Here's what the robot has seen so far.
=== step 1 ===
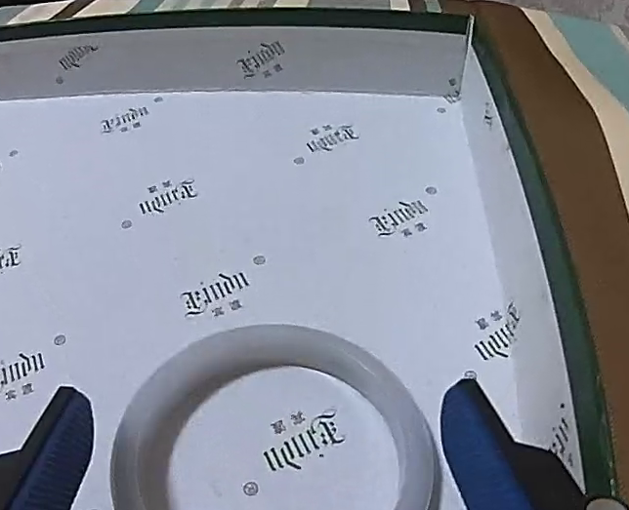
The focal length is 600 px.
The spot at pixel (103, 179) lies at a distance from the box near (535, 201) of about 0.14m.
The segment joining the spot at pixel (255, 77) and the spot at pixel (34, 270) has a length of 0.11m.
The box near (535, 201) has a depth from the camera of 0.14m.
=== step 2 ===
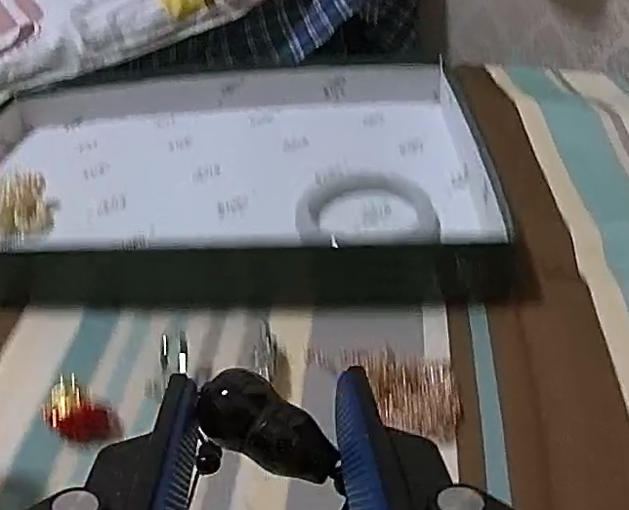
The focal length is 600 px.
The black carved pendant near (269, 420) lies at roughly 0.12m from the camera.
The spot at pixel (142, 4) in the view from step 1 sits 0.32m from the camera.
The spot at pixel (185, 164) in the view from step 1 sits 0.20m from the camera.
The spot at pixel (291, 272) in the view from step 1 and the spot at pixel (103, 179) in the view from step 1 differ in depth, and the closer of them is the spot at pixel (291, 272) in the view from step 1.
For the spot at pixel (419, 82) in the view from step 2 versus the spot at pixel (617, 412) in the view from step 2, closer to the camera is the spot at pixel (617, 412) in the view from step 2.
